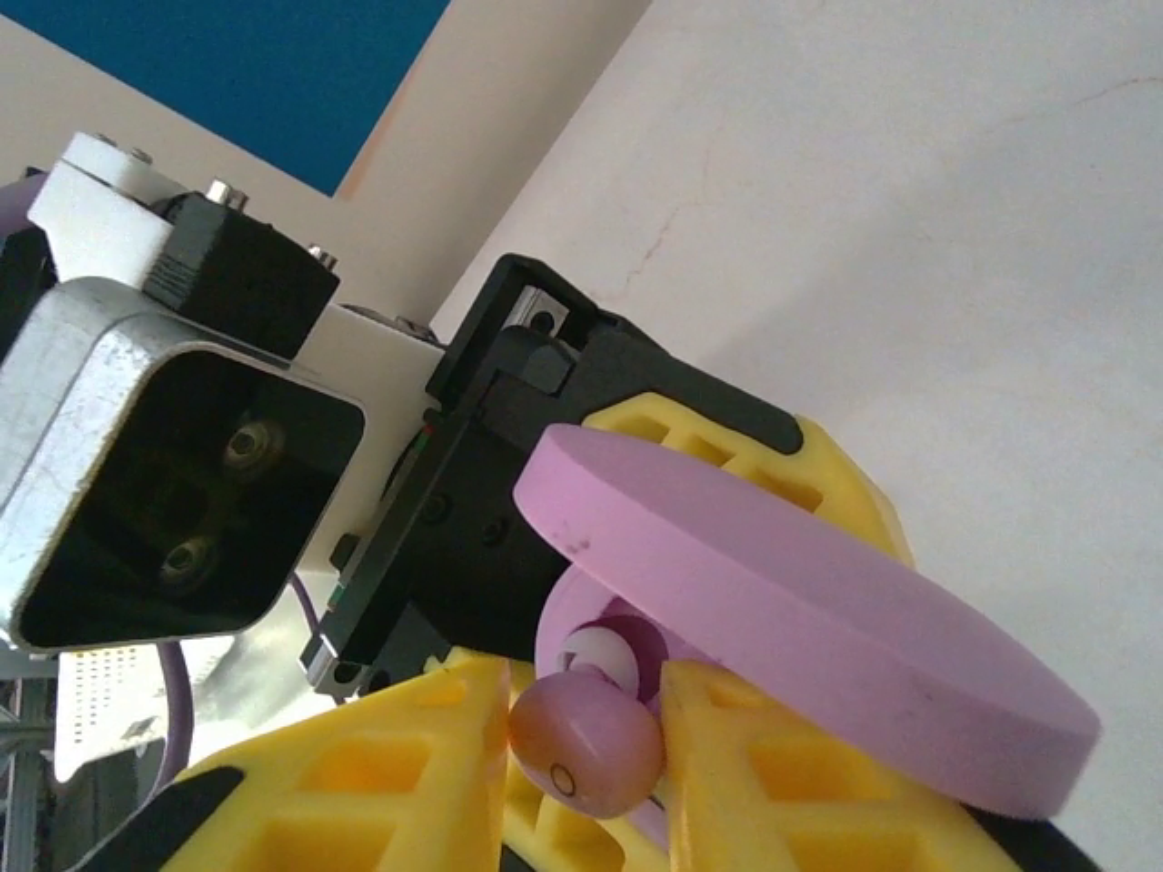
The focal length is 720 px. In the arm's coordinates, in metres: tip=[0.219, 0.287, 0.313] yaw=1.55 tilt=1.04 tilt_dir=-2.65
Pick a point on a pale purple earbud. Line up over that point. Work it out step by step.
Pale purple earbud: pixel (586, 736)
Going straight down, the gripper lands at: (588, 691)
Gap right in the picture ≈ 0.006 m
Gap up in the picture ≈ -0.005 m
Picture right, in the arm's axes = (cos(yaw), sin(yaw)) = (cos(1.55), sin(1.55)) = (0.021, 1.000)
Picture up, in the arm's axes = (-sin(yaw), cos(yaw)) = (-1.000, 0.021)
Move = gap right × picture right + gap up × picture up = 0.006 × (0.021, 1.000) + (-0.005) × (-1.000, 0.021) = (0.005, 0.006) m
Goal = tip + move = (0.219, 0.287) + (0.005, 0.006) = (0.224, 0.293) m
Length of the move = √(0.005² + 0.006²) = 0.008 m
Lined up before the move (within 0.02 m)? 0.008 < 0.02, so yes
